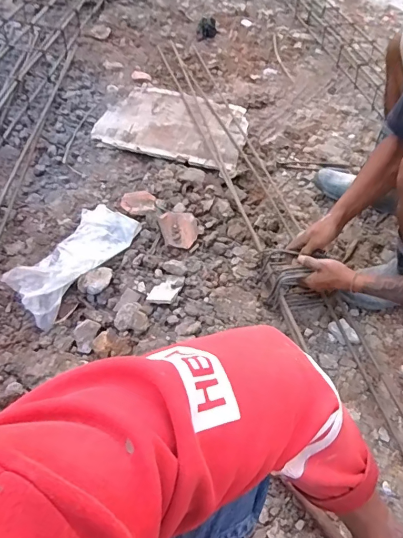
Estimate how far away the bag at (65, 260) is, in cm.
99.0
